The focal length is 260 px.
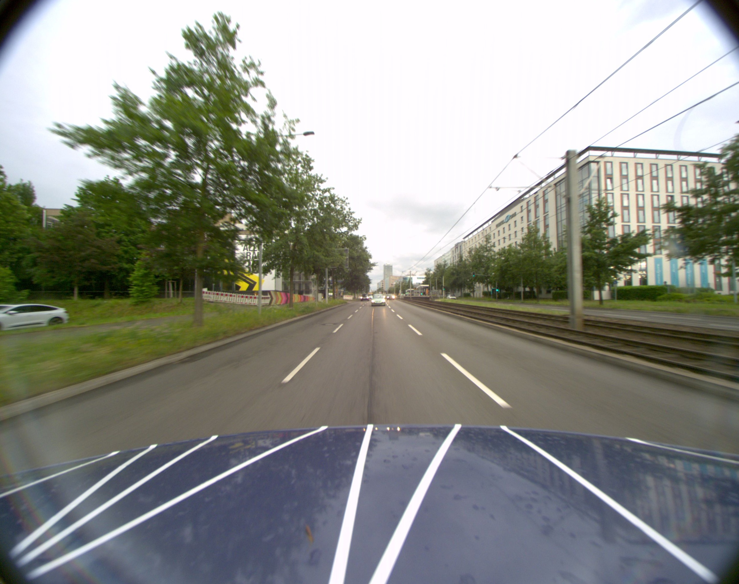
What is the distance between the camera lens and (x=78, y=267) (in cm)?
2032

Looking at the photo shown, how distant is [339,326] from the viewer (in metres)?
13.1

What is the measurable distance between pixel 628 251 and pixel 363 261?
3069 cm

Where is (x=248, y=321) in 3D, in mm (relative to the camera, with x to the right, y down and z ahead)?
(-5579, 1199, 11830)

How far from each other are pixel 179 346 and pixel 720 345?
52.7ft

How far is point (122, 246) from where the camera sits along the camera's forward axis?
23946 millimetres

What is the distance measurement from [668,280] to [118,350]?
68.3 m

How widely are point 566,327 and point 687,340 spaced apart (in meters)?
3.71

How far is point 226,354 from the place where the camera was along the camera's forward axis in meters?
7.65

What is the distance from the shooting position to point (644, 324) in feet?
40.3

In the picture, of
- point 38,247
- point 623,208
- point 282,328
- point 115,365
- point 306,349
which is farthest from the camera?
point 623,208

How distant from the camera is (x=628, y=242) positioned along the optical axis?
27.2 m

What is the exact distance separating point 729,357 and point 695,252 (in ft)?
70.2

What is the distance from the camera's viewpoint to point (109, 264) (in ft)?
74.4

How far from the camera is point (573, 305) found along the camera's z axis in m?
10.7

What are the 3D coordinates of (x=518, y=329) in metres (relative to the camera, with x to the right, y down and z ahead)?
(6.77, 1.58, 11.94)

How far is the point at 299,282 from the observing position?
214 ft

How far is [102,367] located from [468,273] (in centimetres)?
7447

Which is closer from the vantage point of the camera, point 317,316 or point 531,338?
point 531,338

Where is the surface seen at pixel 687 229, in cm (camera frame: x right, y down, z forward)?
(2326, -481, 1906)

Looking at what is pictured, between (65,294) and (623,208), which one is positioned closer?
(65,294)

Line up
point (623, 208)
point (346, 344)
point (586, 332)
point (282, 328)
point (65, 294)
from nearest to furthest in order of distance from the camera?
point (346, 344) < point (586, 332) < point (282, 328) < point (65, 294) < point (623, 208)

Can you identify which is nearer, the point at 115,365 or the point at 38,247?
the point at 115,365
